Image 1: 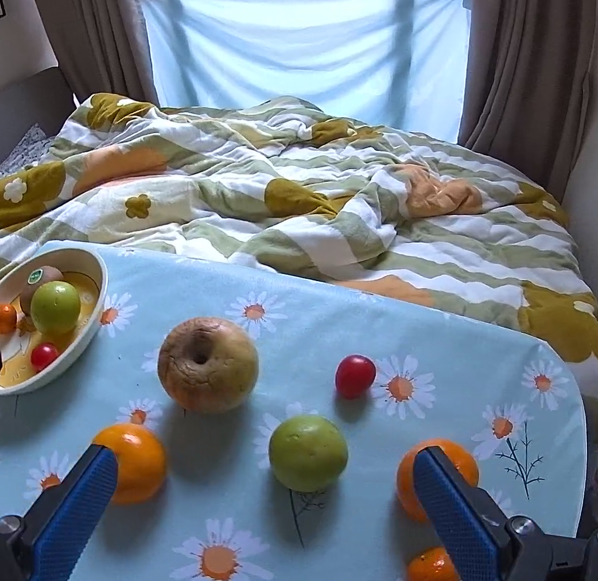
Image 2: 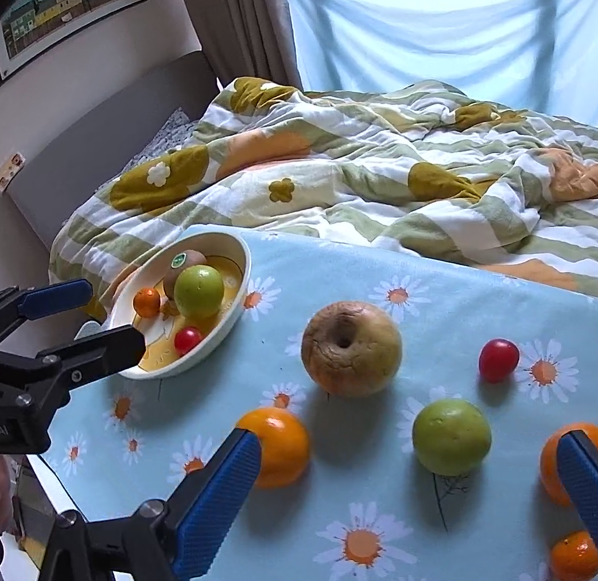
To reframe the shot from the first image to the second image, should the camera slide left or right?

left

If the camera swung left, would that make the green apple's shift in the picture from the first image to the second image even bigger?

yes

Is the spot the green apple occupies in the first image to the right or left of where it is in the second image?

left

